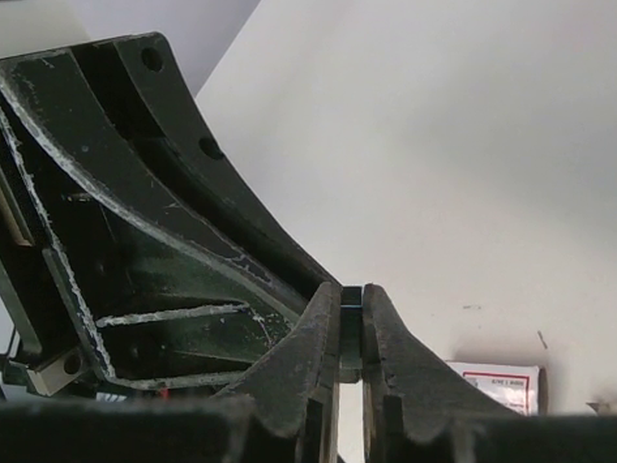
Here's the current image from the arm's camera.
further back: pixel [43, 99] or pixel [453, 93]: Pixel [453, 93]
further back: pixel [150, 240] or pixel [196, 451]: Pixel [150, 240]
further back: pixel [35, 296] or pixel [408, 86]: Pixel [408, 86]
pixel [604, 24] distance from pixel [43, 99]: 38.5 cm
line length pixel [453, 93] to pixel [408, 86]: 4.9 cm
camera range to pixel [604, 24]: 38.5 cm
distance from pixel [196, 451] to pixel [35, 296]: 15.9 cm
